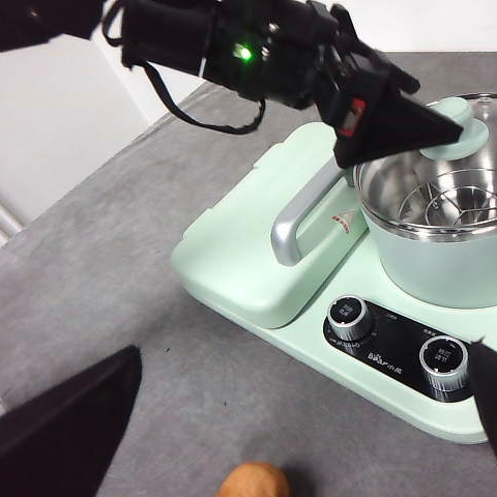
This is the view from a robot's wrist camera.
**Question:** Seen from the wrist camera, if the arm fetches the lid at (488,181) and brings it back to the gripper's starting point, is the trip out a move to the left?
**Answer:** no

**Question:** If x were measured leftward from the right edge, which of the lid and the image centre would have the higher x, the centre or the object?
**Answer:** the centre

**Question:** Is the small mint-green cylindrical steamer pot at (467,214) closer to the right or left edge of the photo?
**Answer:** right

